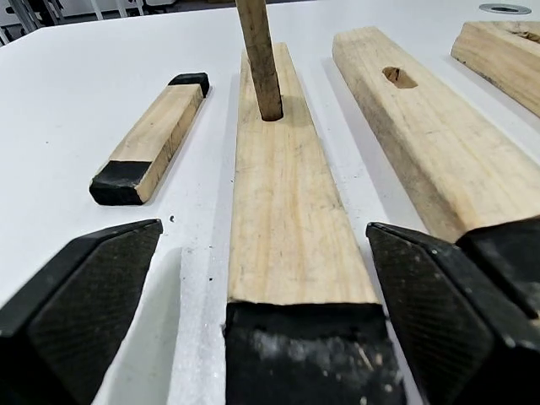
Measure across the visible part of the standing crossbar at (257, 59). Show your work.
True size ≈ 1.0 cm
Opposite edges: (249, 61), (273, 57)
Size in the image = √((273 - 249)² + (61 - 57)²) = 24 px
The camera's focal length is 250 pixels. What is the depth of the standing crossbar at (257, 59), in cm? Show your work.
Depth = focal length × true size / size in the image = 250 × 1.0 / 24 = 10.4 cm
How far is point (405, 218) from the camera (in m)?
0.11
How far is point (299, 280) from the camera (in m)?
0.07
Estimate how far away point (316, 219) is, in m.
0.08
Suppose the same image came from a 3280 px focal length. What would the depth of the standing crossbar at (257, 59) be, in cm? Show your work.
Depth = focal length × true size / size in the image = 3280 × 1.0 / 24 = 136.7 cm
